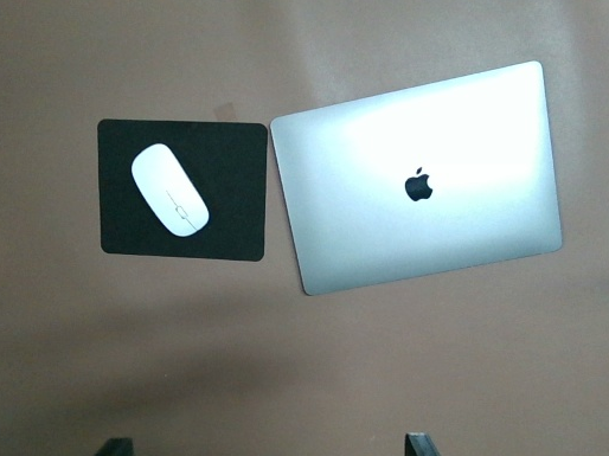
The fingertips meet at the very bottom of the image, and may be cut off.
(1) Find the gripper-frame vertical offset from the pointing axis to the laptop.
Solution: up by 13.7 centimeters
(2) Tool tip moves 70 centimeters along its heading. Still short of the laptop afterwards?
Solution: no
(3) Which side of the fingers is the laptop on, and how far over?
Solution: right by 15.5 centimeters
